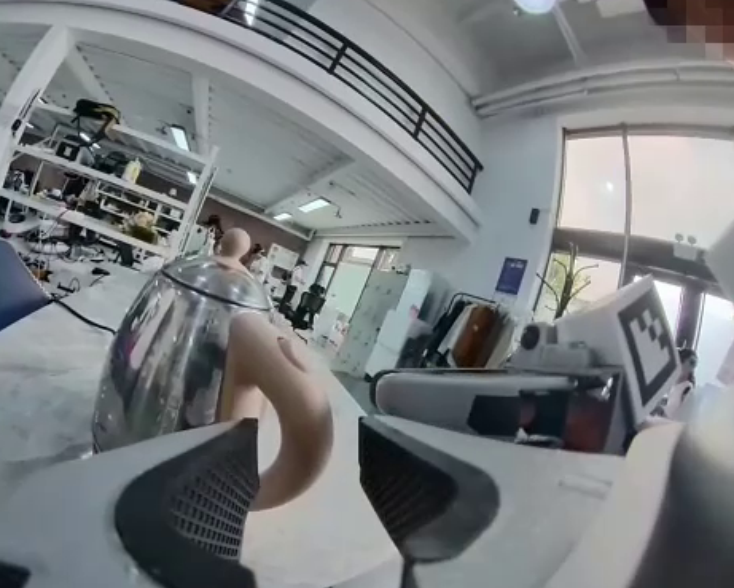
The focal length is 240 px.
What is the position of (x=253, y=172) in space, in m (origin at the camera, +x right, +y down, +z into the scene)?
(-2.161, -2.485, 4.182)

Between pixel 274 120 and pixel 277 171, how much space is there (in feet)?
4.748

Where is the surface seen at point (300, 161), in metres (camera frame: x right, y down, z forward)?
(-0.983, -2.125, 3.460)

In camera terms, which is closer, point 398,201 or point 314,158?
point 314,158

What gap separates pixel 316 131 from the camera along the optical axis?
2.149 metres

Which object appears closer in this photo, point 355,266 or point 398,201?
point 398,201

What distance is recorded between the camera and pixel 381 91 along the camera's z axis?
8.353 ft

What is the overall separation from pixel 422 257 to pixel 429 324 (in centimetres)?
124.7

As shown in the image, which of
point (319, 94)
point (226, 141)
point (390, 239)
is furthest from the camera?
point (390, 239)

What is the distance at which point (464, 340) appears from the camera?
9.024 ft

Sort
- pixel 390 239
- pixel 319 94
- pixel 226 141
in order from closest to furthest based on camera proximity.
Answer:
pixel 319 94, pixel 226 141, pixel 390 239

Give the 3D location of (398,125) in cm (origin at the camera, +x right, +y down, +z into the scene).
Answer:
(47.3, -208.9, 272.4)

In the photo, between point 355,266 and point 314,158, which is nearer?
point 314,158

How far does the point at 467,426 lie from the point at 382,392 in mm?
53

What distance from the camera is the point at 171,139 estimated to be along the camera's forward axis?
253.1 cm

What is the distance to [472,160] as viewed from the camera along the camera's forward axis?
3.663 meters

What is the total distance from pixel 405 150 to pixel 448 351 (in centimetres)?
233.6

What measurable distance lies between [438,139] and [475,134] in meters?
1.126

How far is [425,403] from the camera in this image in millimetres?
134

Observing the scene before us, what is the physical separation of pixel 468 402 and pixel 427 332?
3481 mm

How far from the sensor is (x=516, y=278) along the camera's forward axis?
297.9cm

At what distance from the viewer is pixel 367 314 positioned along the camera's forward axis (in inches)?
165.53

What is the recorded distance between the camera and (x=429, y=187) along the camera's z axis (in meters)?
2.953
